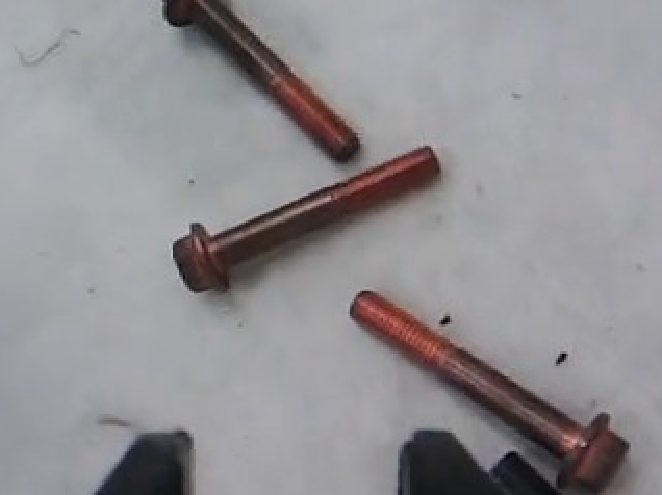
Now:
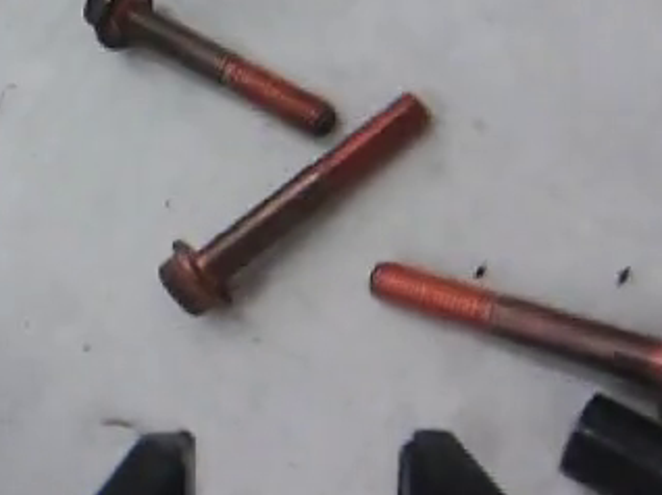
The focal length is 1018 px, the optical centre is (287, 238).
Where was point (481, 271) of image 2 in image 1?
[447, 320]
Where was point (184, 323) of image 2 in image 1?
[183, 294]
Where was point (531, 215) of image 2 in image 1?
[501, 283]
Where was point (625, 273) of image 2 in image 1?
[563, 356]
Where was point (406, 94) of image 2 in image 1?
[427, 147]
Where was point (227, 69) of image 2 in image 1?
[275, 78]
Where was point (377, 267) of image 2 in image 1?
[361, 293]
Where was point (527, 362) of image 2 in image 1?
[464, 407]
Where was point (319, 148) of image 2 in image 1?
[338, 173]
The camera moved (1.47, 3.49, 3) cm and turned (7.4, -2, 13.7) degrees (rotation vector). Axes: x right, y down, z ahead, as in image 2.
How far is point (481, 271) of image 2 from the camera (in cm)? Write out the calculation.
In image 1: (447, 320)
Lens distortion: small
With the camera's turn undone = (447, 320) rotated by (-7.4, 2, -13.7) degrees = (517, 408)
Disparity in y = 408 - 271 = 137 px
Pixels from centre = 408 - 238 = 170 px
Depth = (focal length * move down - pixels from centre * move ahead) / disparity = (1018 * 3.49 - 170 * 3) / 137 = (3552.82 - 510) / 137 = 3042.82 / 137 = 22.2 cm
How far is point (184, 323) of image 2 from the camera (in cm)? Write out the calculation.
In image 1: (183, 294)
Lens distortion: small
With the camera's turn undone = (183, 294) rotated by (-7.4, 2, -13.7) degrees = (249, 445)
Disparity in y = 445 - 323 = 122 px
Pixels from centre = 445 - 238 = 207 px
Depth = (focal length * move down - pixels from centre * move ahead) / disparity = (1018 * 3.49 - 207 * 3) / 122 = (3552.82 - 621) / 122 = 2931.82 / 122 = 24.0 cm
